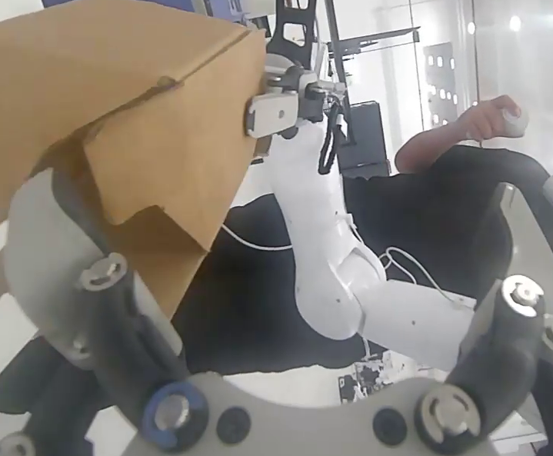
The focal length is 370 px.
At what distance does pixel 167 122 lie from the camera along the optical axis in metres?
0.134

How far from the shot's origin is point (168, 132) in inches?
5.38

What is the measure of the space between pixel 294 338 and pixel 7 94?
769mm

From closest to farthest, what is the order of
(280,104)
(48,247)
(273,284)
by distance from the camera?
(48,247)
(280,104)
(273,284)

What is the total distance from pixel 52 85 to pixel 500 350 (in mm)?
152

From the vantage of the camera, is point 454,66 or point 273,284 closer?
point 273,284

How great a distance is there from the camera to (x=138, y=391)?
75mm

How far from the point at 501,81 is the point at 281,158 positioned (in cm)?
709.5

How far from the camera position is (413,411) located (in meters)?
0.063

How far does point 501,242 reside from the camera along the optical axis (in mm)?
99

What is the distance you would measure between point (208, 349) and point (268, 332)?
0.482 feet

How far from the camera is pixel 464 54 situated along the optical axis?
20.357 feet

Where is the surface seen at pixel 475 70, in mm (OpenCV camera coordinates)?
(3725, -2916, 6210)

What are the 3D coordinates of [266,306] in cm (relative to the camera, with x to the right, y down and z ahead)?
(-2.0, 16.6, 83.0)

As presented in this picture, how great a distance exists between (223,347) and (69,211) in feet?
2.697

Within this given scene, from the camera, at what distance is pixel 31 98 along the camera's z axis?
12.8cm

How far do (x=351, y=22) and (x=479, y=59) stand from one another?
8.243 feet

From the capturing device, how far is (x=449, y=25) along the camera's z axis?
6289 mm

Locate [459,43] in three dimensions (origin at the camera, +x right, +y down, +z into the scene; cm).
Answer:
(345.6, -346.1, 623.3)

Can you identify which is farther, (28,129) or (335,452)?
(28,129)

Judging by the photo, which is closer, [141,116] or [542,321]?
[542,321]

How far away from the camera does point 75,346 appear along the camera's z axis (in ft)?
0.286

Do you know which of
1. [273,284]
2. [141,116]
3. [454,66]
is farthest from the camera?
[454,66]
